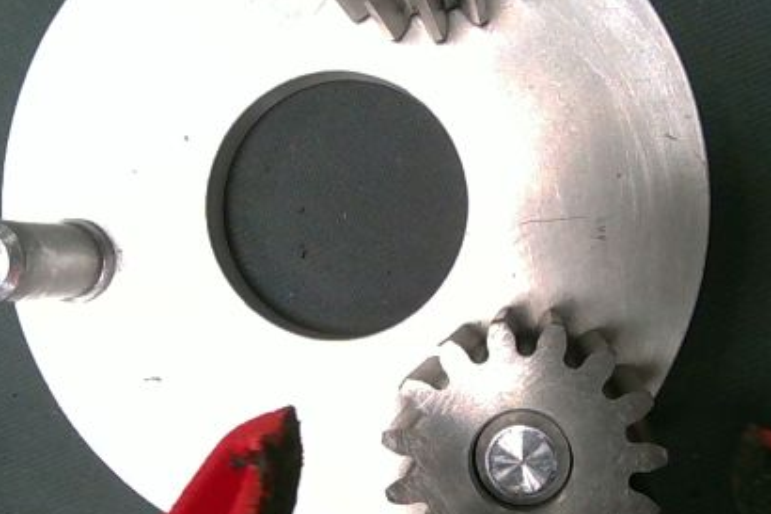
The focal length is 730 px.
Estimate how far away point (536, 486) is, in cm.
11.2
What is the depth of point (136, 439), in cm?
14.0
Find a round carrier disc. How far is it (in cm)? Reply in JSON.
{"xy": [200, 21], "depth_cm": 13.6}
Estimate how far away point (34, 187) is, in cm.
14.0
